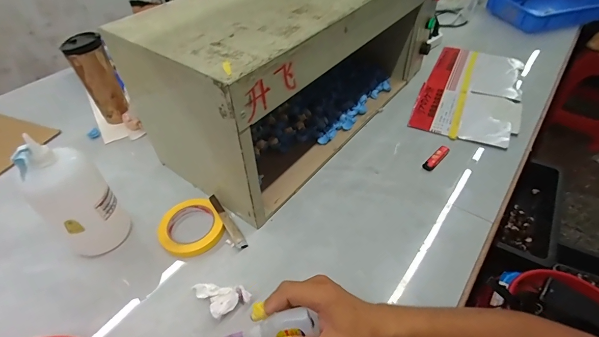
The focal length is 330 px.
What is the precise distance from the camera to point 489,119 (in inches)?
29.00

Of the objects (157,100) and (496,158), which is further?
(496,158)

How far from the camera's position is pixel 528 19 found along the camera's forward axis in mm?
1015

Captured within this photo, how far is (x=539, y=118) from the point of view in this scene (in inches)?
27.93

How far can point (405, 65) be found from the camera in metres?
0.814

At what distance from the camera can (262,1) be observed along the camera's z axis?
541mm

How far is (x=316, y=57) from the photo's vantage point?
1.521ft

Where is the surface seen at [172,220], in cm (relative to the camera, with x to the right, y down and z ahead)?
(-22.2, 9.1, 57.1)

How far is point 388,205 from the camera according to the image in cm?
58.4

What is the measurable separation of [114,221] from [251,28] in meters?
0.388

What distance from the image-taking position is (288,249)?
53.1 centimetres

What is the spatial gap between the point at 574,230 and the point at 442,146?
1.113 meters

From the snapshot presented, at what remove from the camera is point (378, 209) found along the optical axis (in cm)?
58.0

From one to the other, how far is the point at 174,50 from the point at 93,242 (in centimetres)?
34.2

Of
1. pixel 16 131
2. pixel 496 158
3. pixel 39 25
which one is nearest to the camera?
pixel 496 158

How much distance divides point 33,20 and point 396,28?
73.91 inches

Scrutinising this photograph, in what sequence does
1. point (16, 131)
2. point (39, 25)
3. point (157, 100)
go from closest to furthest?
point (157, 100)
point (16, 131)
point (39, 25)

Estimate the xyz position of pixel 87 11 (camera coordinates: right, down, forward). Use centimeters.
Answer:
(-114.3, -84.9, 175.8)

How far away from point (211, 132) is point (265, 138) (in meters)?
0.223

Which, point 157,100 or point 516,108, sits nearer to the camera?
point 157,100

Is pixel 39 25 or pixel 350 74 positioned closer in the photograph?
pixel 350 74

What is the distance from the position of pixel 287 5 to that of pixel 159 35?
0.672 ft

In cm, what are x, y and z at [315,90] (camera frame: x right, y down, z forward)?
(4.0, -19.2, 80.3)
